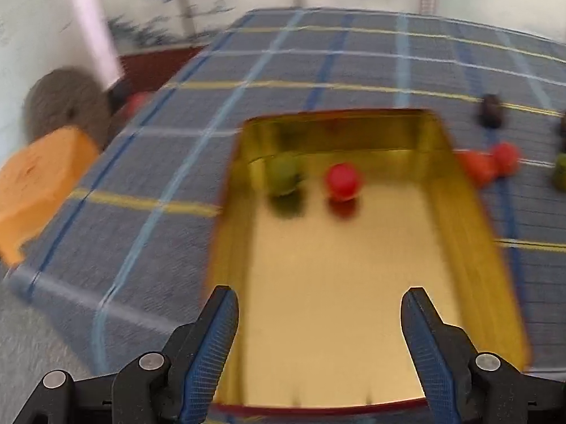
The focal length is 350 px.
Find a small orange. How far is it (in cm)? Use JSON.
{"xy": [478, 165], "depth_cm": 27.5}
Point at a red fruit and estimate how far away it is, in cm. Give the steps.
Position in the image: (343, 180)
Edge pixels: (337, 163), (349, 200)
Size in the image = sqrt((349 - 337)^2 + (200 - 163)^2) = 39 px
Real size: about 3.1 cm
Distance from the camera = focal length * real size / size in the image = 350 * 3.1 / 39 = 27.8 cm
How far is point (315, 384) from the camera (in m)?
0.19
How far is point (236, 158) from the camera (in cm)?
27.4
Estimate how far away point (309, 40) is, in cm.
52.9
